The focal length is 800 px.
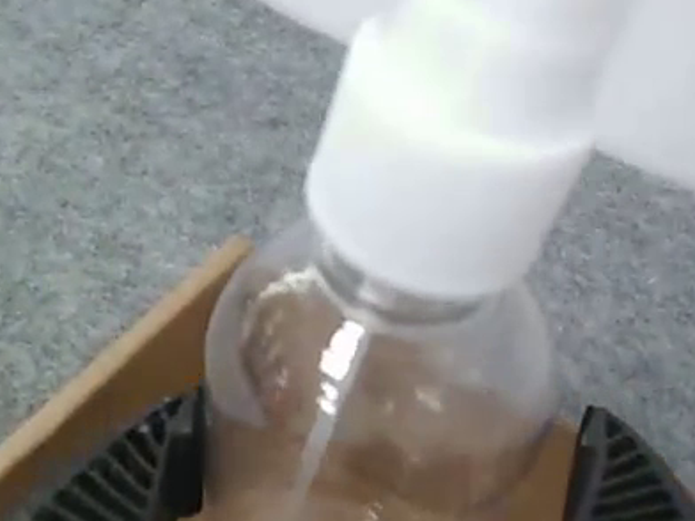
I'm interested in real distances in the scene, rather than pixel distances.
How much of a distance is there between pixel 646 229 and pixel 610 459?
159mm

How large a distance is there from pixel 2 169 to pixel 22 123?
0.068 ft

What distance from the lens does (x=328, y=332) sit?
0.292 ft

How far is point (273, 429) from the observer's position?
0.100m

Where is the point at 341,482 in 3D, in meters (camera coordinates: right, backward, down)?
(-0.001, -0.100, 0.028)

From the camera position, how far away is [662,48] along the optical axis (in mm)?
242

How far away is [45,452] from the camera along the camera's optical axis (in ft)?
0.501

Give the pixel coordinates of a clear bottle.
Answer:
(373, 410)

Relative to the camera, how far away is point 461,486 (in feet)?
0.334

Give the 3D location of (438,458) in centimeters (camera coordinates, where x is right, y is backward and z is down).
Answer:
(1.1, -9.8, 2.4)

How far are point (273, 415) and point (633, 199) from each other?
201mm

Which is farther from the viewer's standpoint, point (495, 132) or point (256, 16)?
point (256, 16)

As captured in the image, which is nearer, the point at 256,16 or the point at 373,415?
the point at 373,415

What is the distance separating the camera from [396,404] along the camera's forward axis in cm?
9.3

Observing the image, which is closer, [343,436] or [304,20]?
[343,436]

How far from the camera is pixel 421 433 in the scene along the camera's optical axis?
96 millimetres

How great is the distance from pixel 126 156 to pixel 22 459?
0.126 m

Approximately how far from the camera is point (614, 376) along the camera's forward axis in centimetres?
22.1
